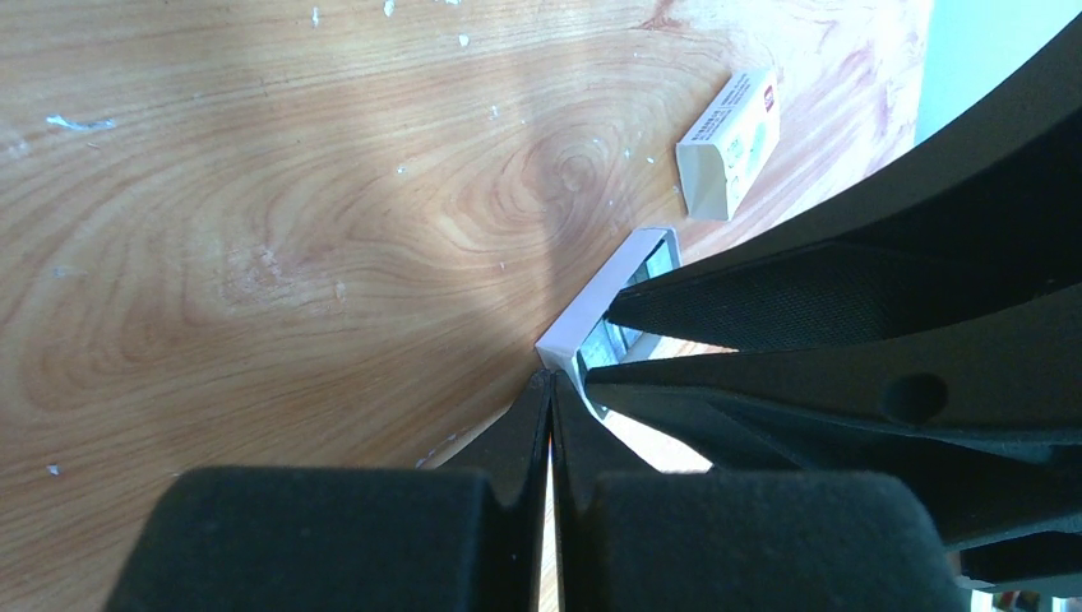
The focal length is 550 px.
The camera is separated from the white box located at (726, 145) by 18.1 cm.
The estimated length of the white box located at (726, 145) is 6.0 cm.
